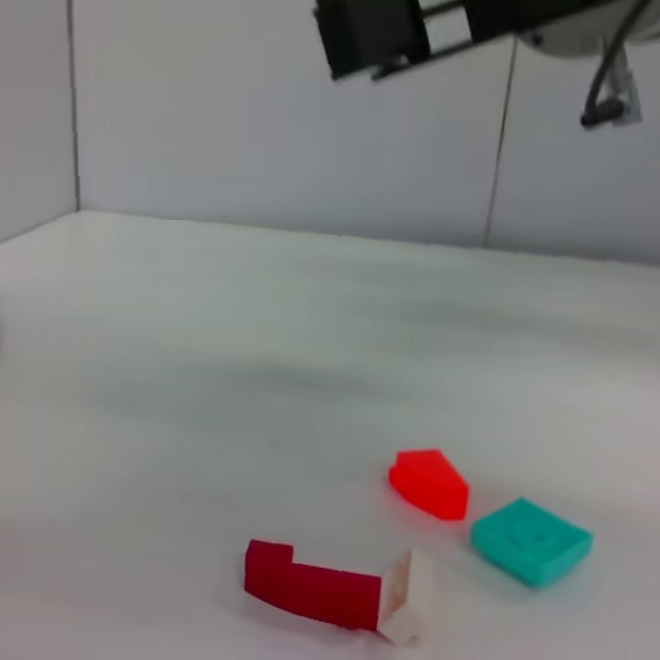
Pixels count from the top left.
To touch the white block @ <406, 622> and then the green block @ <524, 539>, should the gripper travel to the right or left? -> right
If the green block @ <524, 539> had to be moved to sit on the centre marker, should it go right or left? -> left
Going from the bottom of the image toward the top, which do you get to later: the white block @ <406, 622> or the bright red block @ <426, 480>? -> the bright red block
